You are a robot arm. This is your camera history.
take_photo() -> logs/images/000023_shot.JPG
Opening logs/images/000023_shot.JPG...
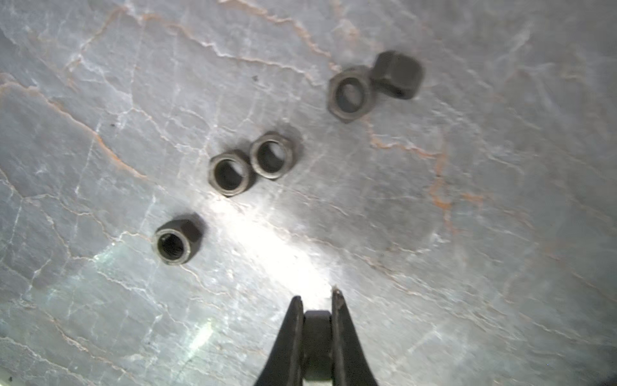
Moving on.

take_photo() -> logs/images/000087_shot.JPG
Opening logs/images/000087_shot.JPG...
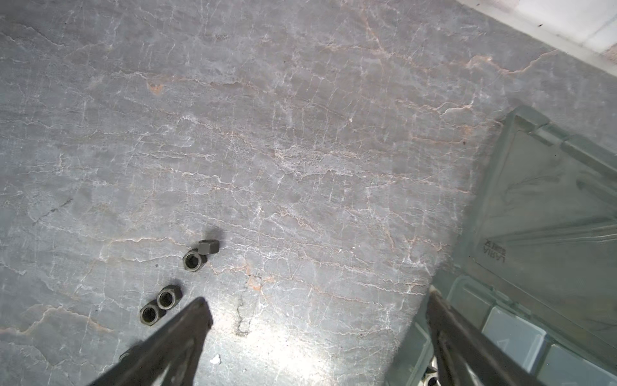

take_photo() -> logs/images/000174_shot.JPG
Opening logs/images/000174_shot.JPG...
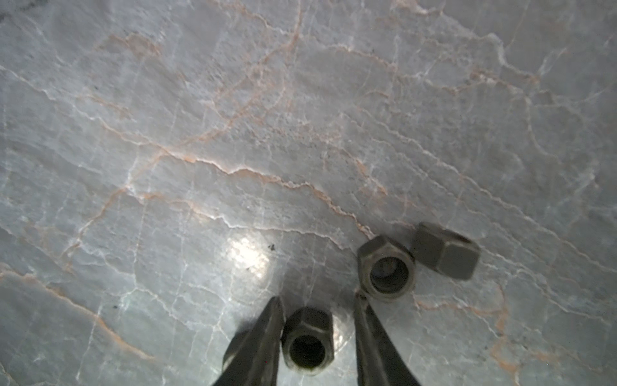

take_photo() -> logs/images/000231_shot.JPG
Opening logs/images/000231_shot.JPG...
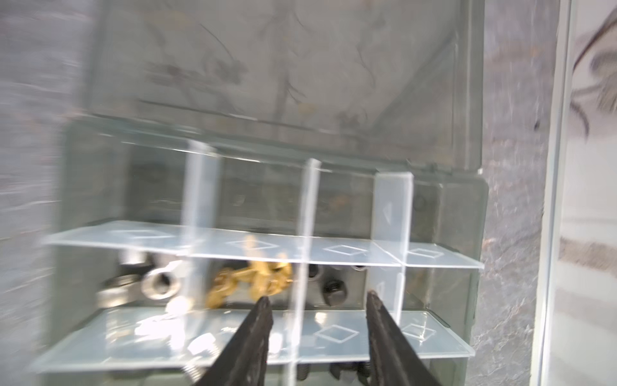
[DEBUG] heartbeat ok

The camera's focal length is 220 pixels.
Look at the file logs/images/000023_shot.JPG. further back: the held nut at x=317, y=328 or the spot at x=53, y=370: spot at x=53, y=370
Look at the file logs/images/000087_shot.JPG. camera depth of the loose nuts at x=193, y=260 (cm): 25.0
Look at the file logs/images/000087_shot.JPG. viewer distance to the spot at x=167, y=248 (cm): 25.3
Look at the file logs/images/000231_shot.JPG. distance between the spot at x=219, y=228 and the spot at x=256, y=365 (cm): 12.2
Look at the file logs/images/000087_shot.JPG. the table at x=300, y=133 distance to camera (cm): 26.4
